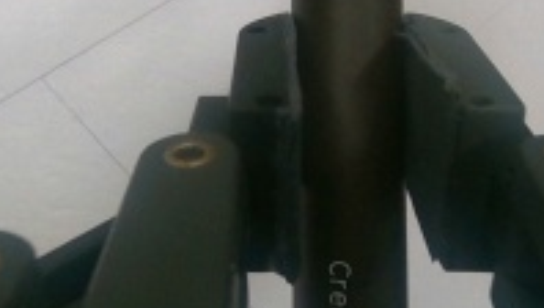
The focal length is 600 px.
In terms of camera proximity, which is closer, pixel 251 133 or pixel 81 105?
pixel 251 133

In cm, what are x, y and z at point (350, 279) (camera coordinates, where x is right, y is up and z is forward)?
(1.3, -2.0, 9.6)

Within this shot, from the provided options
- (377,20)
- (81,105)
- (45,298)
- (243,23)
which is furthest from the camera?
(243,23)

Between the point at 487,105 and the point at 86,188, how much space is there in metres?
0.151

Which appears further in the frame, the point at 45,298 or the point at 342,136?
the point at 342,136

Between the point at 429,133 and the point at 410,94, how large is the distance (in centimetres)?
1.0

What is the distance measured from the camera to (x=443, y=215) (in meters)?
0.086

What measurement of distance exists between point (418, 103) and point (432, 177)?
1.3 cm

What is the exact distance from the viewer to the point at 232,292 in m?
0.060

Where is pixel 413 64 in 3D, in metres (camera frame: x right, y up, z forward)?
(0.023, 0.014, 0.095)

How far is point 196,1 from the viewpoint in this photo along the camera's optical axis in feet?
0.784

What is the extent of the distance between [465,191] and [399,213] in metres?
0.018

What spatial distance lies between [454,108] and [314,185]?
0.028m

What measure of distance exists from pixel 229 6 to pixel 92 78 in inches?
2.42

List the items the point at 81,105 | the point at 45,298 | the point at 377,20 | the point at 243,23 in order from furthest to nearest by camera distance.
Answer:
1. the point at 243,23
2. the point at 81,105
3. the point at 377,20
4. the point at 45,298

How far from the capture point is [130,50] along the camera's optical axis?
0.225 meters

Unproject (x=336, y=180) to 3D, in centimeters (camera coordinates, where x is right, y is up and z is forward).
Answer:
(1.1, -0.4, 9.7)

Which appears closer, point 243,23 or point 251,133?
point 251,133

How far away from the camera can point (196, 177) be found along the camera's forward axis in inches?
2.95

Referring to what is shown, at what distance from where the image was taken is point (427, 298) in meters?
0.199

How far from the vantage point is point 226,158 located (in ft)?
0.258

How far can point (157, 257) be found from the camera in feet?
0.206

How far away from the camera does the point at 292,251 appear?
8.8cm
